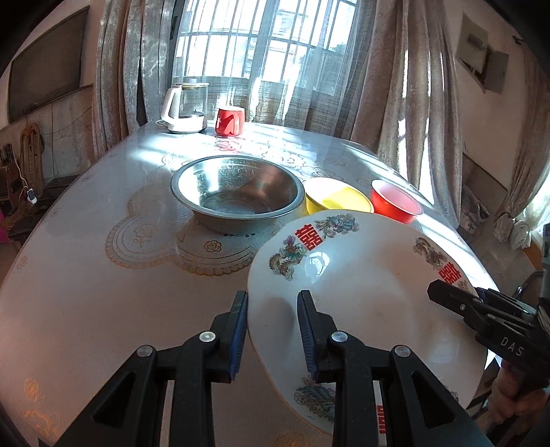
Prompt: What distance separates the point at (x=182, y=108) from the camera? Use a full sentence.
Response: The distance between the lens and the point at (x=182, y=108) is 53.5cm.

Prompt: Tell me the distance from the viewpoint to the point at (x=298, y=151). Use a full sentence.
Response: In this image, the depth of the point at (x=298, y=151) is roughly 57.3cm.

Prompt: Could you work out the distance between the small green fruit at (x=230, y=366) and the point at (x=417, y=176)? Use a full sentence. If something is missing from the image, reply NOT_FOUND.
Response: NOT_FOUND

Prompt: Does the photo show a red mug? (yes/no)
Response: Yes.

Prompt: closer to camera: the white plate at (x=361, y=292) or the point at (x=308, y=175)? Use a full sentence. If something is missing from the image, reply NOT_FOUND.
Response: Depth-wise, of the white plate at (x=361, y=292) and the point at (x=308, y=175), the nearer is the white plate at (x=361, y=292).

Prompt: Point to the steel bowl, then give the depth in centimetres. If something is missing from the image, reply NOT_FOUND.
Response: (x=237, y=193), 33.3cm

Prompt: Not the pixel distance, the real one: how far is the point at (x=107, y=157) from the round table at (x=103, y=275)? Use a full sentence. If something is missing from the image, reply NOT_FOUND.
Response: The direct distance between the point at (x=107, y=157) and the round table at (x=103, y=275) works out to 41.4cm.

